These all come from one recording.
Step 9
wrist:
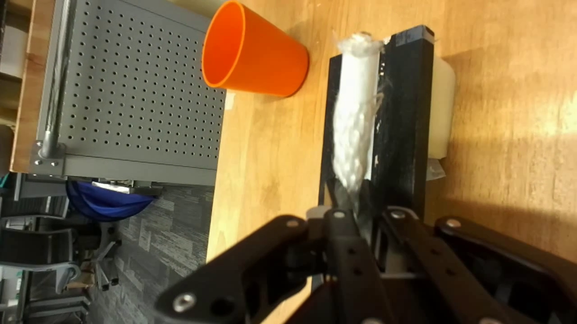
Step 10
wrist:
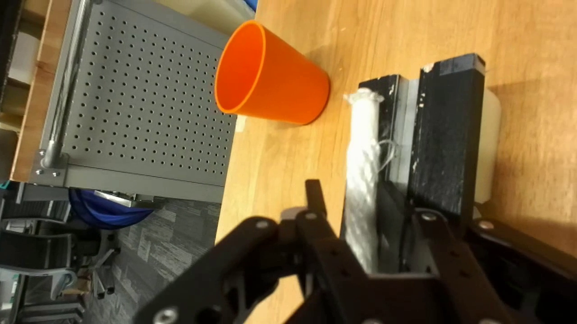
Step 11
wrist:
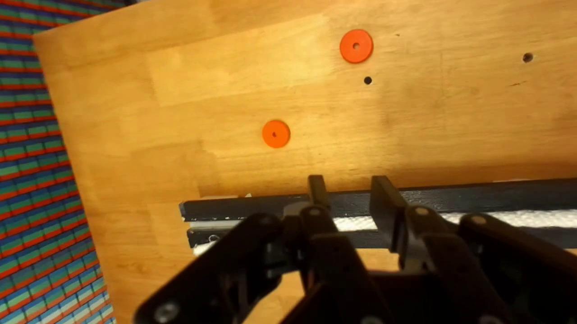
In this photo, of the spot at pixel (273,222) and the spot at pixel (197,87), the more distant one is the spot at pixel (197,87).
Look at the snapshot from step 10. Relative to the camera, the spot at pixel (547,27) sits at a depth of 18 cm.
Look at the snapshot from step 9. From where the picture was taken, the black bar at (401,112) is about 18 cm away.
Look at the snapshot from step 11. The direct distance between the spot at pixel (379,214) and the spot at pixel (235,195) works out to 36 cm.
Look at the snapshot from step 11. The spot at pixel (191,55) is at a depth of 47 cm.
